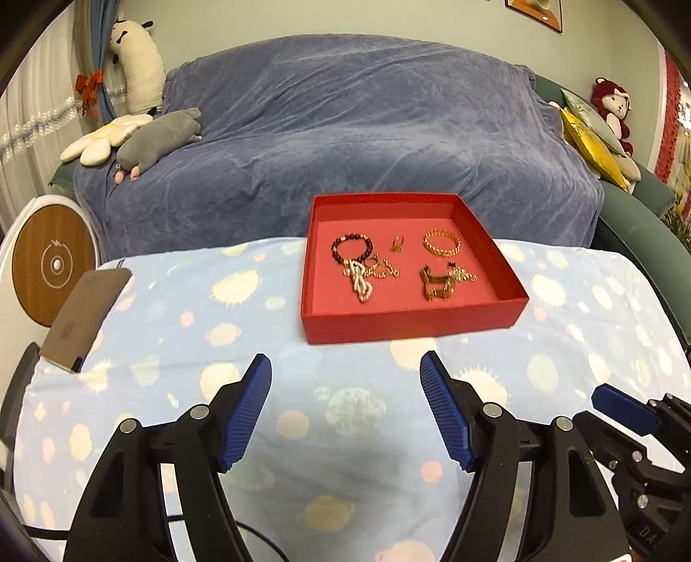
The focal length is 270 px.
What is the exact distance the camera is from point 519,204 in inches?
29.19

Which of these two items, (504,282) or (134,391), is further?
(504,282)

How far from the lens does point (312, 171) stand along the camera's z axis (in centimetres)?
71.3

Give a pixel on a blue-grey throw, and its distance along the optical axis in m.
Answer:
[346,120], 0.900 m

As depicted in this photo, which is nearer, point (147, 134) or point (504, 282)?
point (504, 282)

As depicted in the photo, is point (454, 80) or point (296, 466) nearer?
point (296, 466)

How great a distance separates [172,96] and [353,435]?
1663 mm

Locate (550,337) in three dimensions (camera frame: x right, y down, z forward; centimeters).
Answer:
(25.4, 5.8, 26.0)

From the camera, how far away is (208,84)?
0.920 meters

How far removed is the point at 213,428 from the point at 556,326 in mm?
374

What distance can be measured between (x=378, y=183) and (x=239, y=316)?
59.4cm

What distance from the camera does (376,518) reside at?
0.152 metres

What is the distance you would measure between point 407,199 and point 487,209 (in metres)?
0.513

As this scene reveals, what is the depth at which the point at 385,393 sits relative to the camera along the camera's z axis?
0.230m

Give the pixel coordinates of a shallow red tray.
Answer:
[414, 322]

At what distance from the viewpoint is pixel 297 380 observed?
0.241 meters

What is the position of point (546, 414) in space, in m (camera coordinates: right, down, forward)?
(0.205, 0.127, 0.197)

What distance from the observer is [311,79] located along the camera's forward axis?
85.5 centimetres

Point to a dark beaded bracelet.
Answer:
(351,249)

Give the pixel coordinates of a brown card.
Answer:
(84, 313)

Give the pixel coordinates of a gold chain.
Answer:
(385,273)

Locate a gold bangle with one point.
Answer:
[442,243]

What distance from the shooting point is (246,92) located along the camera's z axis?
0.939 meters
